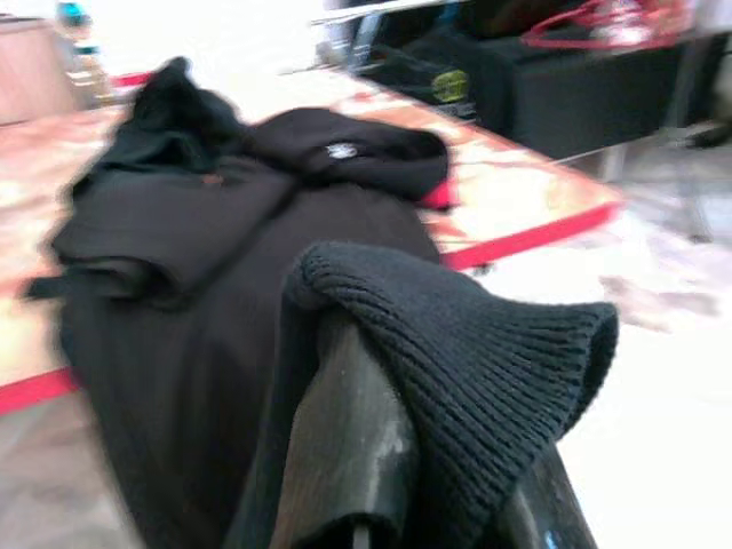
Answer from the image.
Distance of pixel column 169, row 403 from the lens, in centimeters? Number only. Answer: 23.6
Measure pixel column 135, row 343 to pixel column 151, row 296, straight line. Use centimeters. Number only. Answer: 2.8
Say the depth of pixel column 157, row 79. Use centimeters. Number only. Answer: 44.8
